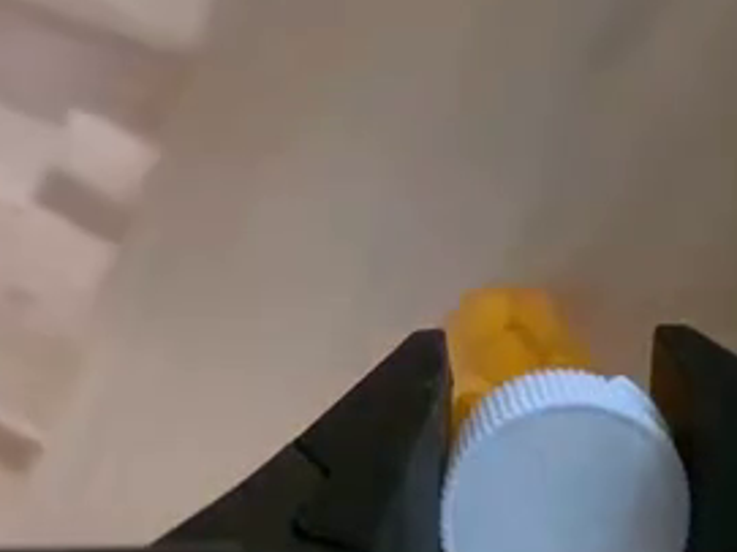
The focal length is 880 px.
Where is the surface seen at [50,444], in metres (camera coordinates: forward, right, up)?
(0.199, -0.066, -0.035)

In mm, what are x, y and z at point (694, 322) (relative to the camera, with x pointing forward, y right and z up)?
(154, 59, -8)

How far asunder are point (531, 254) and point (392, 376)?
80mm

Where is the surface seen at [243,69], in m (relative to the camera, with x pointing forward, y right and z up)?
(0.179, -0.025, 0.042)

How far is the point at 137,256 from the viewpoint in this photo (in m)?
0.190

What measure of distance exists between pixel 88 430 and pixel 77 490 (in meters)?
0.013

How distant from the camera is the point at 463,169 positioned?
0.544 ft

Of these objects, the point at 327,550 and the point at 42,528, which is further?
the point at 42,528

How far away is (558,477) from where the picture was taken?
88 mm

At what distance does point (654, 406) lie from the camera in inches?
3.71

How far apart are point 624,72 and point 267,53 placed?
7.1 cm

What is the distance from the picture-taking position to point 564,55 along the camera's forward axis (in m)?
0.158

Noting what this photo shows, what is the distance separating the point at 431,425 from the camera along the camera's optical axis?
0.082 meters

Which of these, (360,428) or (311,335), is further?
(311,335)

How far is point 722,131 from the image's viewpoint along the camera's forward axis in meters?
0.150

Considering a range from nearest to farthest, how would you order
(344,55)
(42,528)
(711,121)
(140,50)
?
1. (711,121)
2. (344,55)
3. (42,528)
4. (140,50)

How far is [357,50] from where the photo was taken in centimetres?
17.1

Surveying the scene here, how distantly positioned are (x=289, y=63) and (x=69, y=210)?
218 mm

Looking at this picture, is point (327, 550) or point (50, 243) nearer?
point (327, 550)

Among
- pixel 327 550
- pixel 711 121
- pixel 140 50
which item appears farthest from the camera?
pixel 140 50

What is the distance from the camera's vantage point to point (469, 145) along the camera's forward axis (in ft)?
0.542
